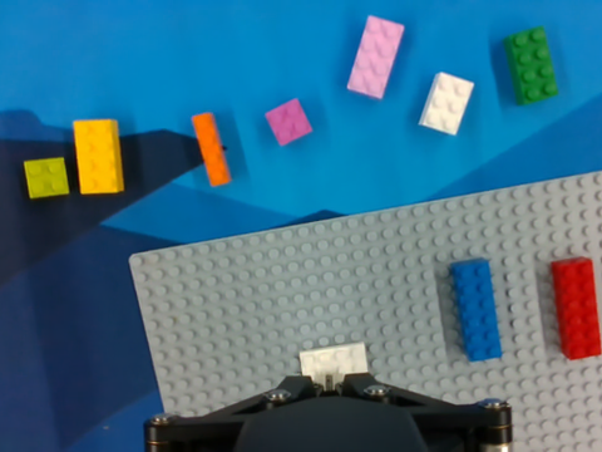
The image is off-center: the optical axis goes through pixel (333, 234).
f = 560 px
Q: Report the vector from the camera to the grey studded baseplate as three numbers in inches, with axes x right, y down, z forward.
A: (-1.5, 1.2, 10.9)
